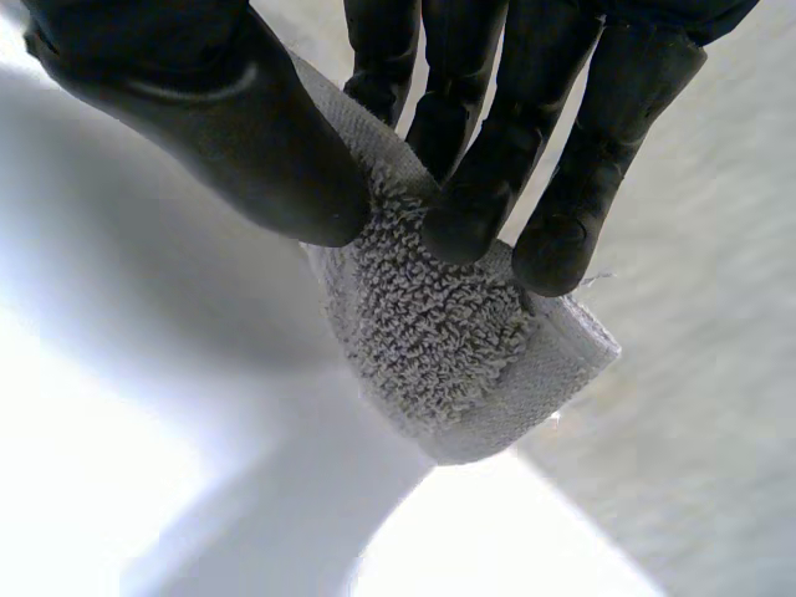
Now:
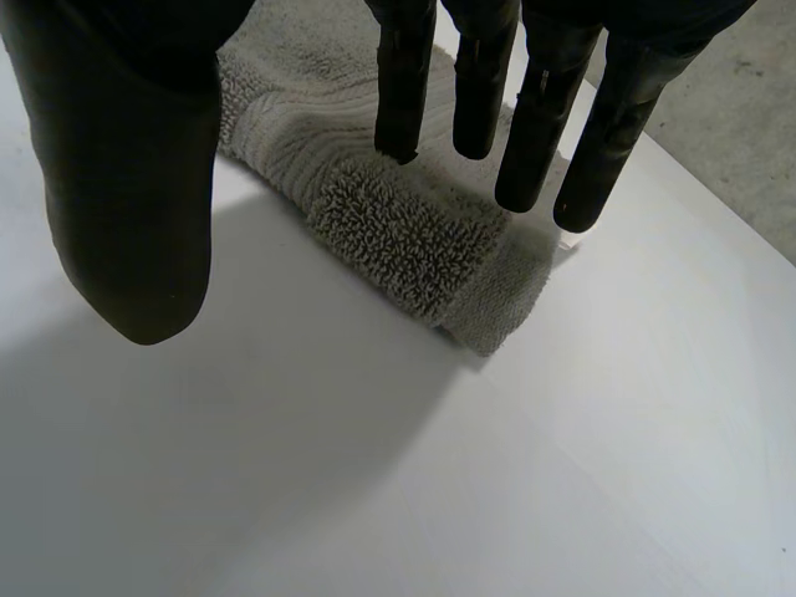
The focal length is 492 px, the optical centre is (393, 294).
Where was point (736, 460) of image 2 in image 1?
out of view
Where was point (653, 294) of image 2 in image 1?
out of view
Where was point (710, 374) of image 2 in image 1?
out of view
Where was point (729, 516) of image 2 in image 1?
out of view
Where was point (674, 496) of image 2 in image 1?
out of view
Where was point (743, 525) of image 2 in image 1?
out of view
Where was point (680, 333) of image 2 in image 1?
out of view
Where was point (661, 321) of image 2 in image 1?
out of view
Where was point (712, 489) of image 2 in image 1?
out of view
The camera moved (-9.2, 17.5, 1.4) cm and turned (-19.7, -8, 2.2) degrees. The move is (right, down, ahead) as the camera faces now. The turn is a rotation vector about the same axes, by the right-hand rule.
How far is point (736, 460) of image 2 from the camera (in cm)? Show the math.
Same point in image 1: out of view, so can't triangulate
Depth by eye ≈ 21.8 cm
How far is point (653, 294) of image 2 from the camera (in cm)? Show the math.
Same point in image 1: out of view, so can't triangulate
Depth by eye ≈ 28.2 cm
